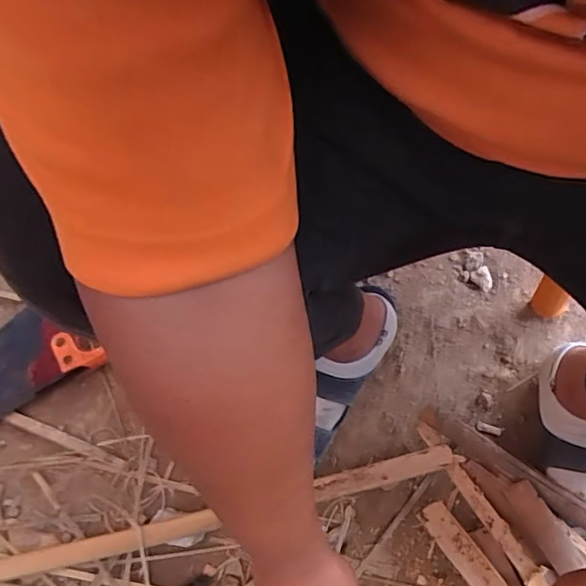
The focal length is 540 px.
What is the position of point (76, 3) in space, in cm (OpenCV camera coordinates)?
(-6.5, -8.6, 21.4)

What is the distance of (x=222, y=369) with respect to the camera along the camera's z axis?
0.912ft

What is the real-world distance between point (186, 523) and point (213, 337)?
1.418ft

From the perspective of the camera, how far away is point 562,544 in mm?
501

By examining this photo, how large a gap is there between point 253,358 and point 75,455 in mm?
512

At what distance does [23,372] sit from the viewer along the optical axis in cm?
73.6

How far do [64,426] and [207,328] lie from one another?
52.9 cm

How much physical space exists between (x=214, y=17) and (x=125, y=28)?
1.26 inches

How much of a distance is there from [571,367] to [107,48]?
0.52m

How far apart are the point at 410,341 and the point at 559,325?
0.20 meters

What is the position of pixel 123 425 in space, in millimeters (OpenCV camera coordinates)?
(-207, 176, 703)

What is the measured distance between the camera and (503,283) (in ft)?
2.35

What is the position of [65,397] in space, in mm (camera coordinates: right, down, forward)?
(-278, 144, 723)

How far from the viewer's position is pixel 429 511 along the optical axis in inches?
22.33

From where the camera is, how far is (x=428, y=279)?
0.73m

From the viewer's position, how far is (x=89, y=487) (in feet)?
2.20

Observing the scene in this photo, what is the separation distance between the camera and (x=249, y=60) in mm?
245

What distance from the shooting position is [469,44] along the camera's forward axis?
295 mm
